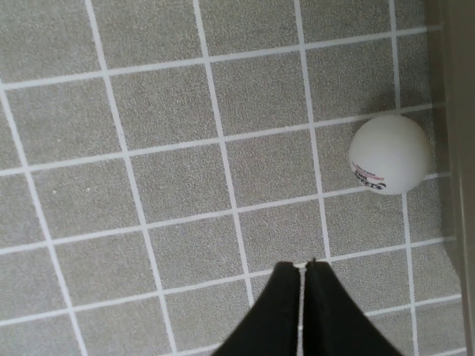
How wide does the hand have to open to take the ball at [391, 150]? My estimate is 3.8 cm.
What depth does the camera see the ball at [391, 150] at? It's about 20.6 cm away.
